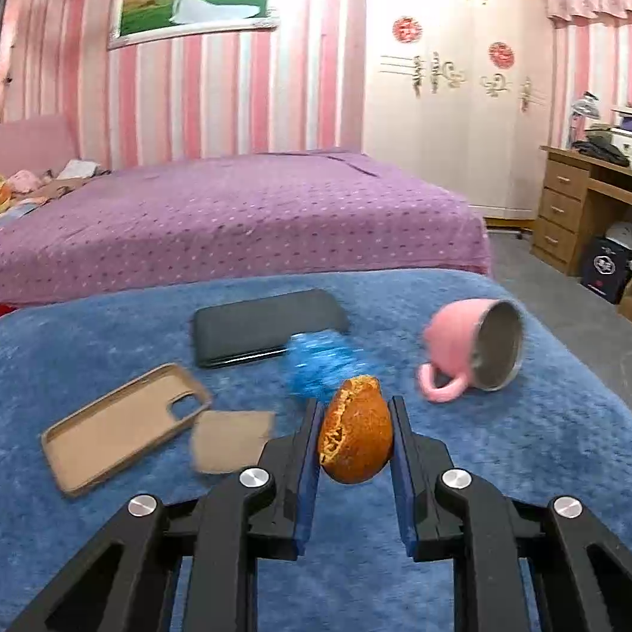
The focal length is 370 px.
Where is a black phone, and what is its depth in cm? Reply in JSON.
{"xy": [268, 324], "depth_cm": 35.2}
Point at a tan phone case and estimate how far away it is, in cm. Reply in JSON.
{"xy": [121, 423], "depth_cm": 24.2}
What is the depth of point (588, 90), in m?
1.877
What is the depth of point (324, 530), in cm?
19.2
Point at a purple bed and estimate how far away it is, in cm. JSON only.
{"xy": [211, 220], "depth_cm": 88.8}
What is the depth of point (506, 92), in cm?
213.7
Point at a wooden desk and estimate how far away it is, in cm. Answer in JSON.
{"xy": [616, 208], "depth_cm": 166.5}
